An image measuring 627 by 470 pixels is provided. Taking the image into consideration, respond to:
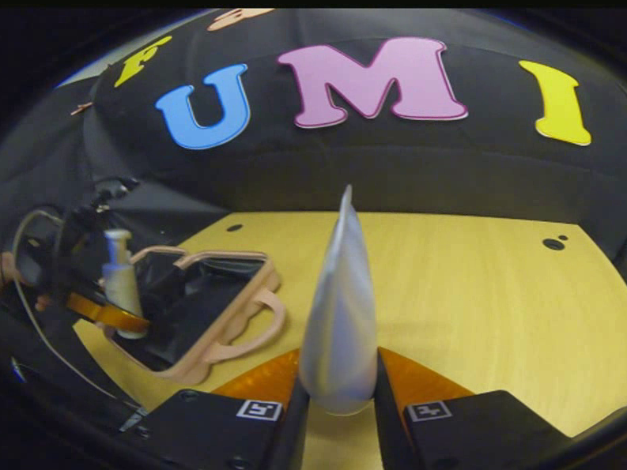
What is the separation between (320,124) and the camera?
0.520 m

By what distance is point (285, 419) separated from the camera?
0.196 feet

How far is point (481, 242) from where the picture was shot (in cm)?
41.0

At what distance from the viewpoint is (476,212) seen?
0.517m

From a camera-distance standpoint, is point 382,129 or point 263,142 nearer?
point 382,129

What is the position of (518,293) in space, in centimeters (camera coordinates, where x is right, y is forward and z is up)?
(32.8, 26.2, -9.1)

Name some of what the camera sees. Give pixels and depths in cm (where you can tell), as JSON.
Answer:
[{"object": "tube", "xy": [341, 314]}, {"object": "table", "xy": [504, 314], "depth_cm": 23.7}]

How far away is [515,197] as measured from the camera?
0.430m

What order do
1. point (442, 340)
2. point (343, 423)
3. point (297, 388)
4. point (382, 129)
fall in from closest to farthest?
1. point (297, 388)
2. point (343, 423)
3. point (442, 340)
4. point (382, 129)

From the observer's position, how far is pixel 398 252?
441 millimetres

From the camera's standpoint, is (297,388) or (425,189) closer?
(297,388)

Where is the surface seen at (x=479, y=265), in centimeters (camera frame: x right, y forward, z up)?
(29.7, 35.0, -5.2)

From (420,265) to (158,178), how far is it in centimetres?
82.4

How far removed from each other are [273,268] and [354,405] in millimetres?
307

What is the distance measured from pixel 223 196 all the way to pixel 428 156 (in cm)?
67.8

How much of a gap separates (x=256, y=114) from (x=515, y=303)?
735 millimetres

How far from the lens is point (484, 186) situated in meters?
0.460

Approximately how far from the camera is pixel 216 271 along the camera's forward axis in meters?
0.464
